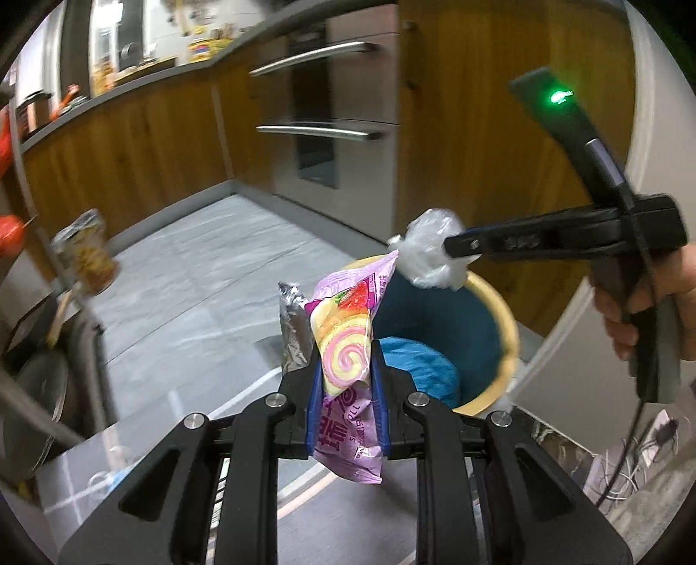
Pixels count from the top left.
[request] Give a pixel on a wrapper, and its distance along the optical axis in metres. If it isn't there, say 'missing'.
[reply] [345, 347], 0.101 m
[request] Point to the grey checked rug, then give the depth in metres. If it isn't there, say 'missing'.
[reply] missing
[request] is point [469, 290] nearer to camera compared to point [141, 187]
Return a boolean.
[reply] True
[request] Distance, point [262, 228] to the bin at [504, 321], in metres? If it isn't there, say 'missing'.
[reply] 0.952 m.
